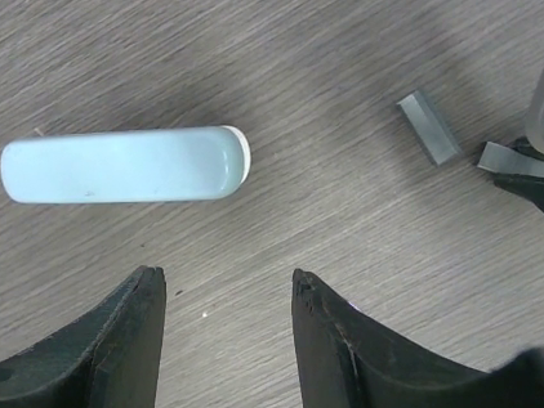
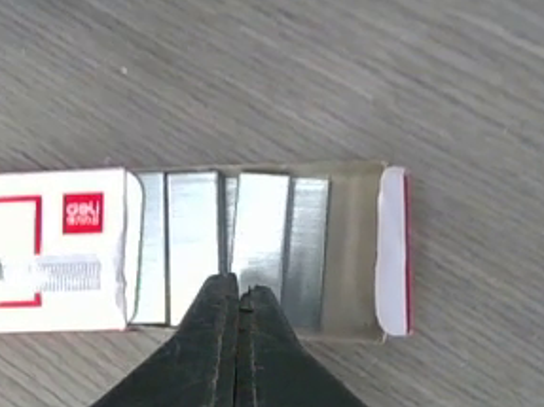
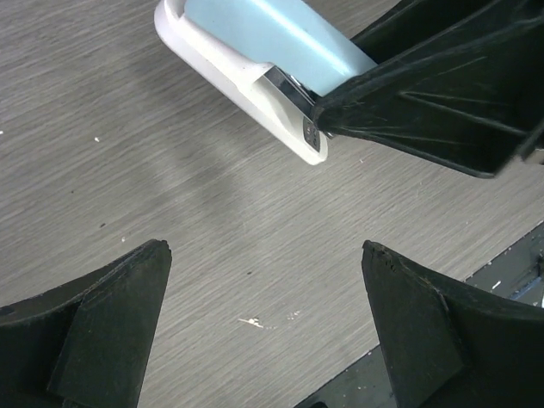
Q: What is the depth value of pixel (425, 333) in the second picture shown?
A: 173 millimetres
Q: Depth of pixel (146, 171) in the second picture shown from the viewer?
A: 175 millimetres
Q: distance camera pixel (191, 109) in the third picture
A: 247 millimetres
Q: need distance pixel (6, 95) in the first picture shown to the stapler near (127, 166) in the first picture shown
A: 92 millimetres
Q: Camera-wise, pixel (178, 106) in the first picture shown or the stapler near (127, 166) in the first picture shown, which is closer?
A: the stapler near (127, 166) in the first picture shown
